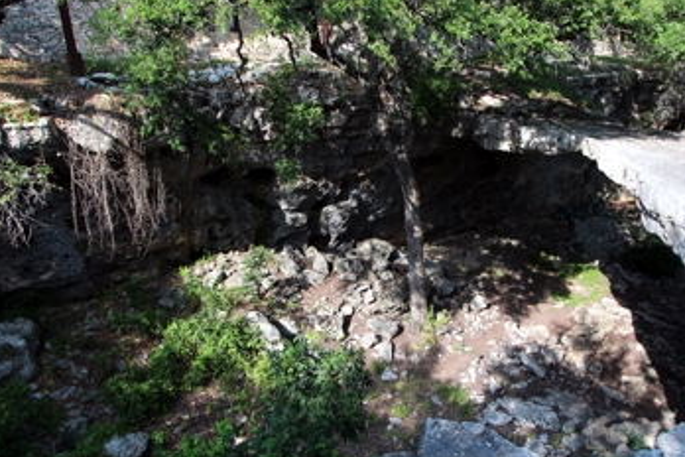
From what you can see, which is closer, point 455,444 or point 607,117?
point 455,444

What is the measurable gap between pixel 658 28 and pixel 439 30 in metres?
4.26

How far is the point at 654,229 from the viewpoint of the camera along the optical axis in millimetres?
8028

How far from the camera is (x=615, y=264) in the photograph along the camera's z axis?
13.4 metres

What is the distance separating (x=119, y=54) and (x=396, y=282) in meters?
7.18

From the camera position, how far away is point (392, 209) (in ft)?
44.8

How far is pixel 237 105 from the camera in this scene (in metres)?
11.0

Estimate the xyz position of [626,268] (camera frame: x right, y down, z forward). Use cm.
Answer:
(729, 103, 1329)

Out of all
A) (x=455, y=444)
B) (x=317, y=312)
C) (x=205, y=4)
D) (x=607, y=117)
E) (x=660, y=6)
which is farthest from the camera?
(x=607, y=117)

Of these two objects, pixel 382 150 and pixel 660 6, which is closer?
pixel 660 6

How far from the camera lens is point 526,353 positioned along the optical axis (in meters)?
9.90

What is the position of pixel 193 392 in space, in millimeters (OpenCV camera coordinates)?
(-2278, 2602, 9041)

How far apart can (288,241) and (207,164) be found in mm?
2470

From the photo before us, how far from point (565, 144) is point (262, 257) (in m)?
6.61

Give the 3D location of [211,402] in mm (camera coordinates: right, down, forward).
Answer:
(-1966, 2703, 8821)

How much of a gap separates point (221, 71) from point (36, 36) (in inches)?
150

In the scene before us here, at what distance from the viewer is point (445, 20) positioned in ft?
27.4

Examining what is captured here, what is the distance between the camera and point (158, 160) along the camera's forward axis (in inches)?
425

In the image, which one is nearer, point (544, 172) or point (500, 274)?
point (500, 274)

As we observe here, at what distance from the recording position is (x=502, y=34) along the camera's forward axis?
824 centimetres

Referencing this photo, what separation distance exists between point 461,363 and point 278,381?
5.34m

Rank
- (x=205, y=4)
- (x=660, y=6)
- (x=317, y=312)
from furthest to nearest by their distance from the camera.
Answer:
(x=317, y=312) → (x=660, y=6) → (x=205, y=4)

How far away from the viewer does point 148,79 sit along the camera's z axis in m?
8.07
